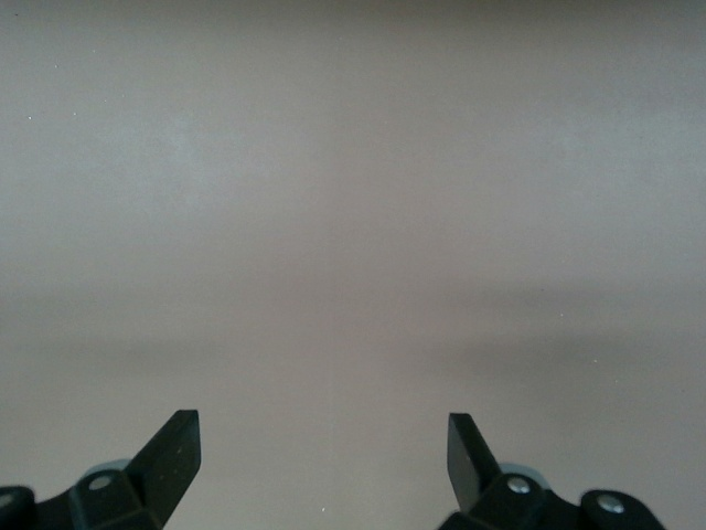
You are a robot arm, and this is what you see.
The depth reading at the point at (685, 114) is 51.8cm.
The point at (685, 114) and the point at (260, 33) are 52.9cm apart.
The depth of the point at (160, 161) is 54.0cm.
